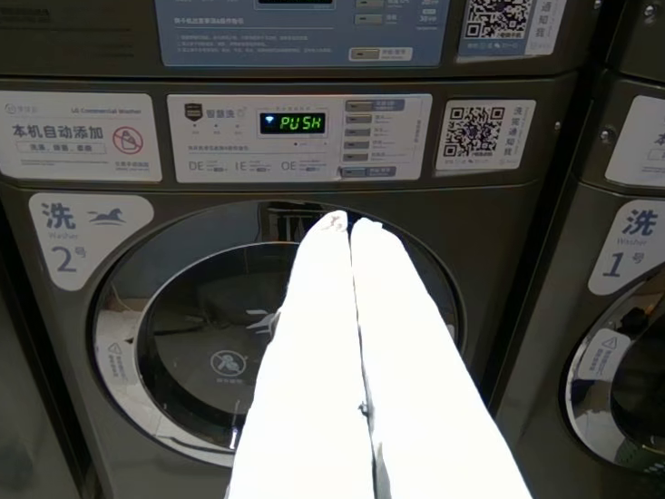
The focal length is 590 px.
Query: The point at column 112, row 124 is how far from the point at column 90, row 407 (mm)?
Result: about 503 millimetres
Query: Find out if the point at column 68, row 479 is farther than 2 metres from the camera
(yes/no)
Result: no
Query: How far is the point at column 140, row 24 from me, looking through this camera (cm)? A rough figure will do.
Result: about 57 centimetres
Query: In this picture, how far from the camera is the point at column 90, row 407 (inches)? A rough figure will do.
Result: about 36 inches
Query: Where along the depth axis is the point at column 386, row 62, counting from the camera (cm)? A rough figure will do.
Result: about 62 centimetres
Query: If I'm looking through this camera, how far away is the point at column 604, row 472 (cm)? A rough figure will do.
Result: about 108 centimetres
